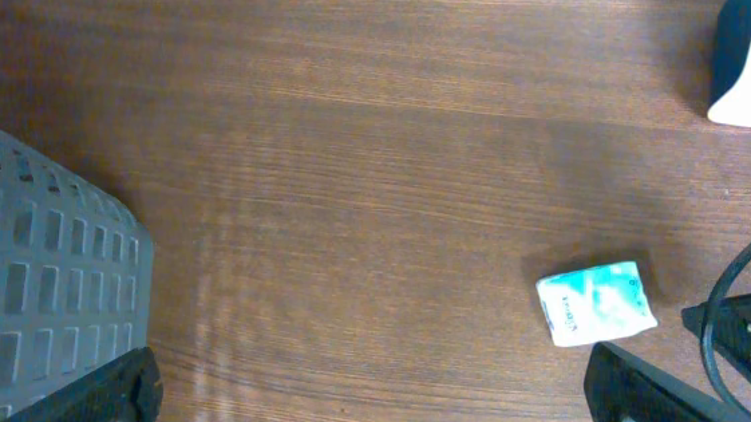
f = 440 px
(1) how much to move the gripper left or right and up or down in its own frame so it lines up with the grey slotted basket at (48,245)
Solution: Left 19.7 cm / down 5.8 cm.
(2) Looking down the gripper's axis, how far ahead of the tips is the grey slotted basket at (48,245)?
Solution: About 15.4 cm.
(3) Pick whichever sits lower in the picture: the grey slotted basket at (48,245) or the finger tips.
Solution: The finger tips.
